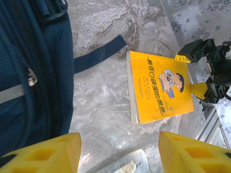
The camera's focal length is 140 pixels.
- If the hand keeps moving straight where it points, how far until the fingertips are level with the strap at (97, 57)? A rough figure will do. Answer in a sentence.
- Along the tool axis, the strap at (97, 57) sits beyond the tool tip by 18 centimeters.
- If I want the fingers aimed exactly at the strap at (97, 57), how do I shift them without going forward? A rough figure will do. Answer in a sentence.
- Depth aside, aligning with the strap at (97, 57) needs a move of 4 centimeters left and 1 centimeter up.
- How far must I translate sideways so my jaws align with the bag at (36, 71)? A rough figure will do. Answer in a sentence.
- Laterally, the bag at (36, 71) lies away from the gripper tips by 8 centimeters left.
